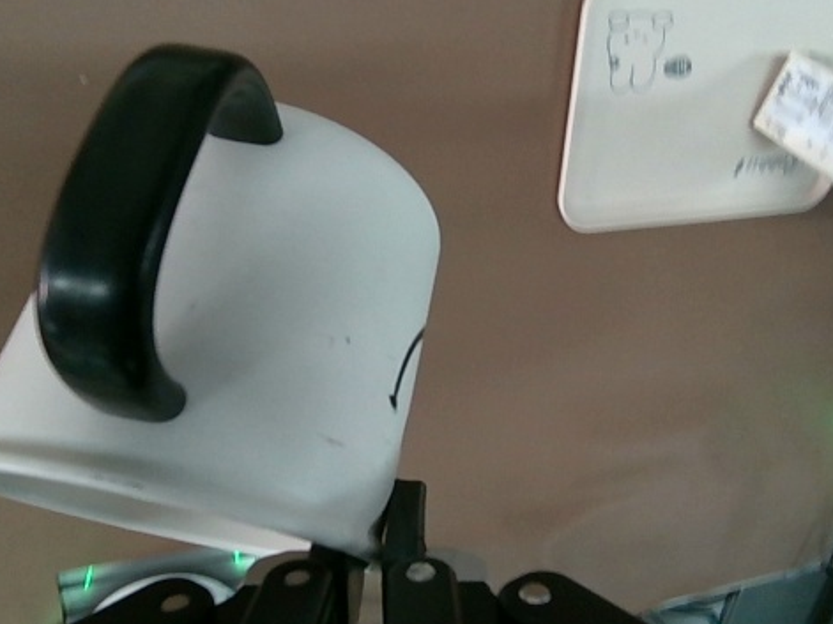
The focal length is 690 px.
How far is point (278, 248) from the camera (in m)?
0.13
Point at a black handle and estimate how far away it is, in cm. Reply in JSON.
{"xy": [181, 94], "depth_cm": 9.8}
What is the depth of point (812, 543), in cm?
100.0
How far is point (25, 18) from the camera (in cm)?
42.6
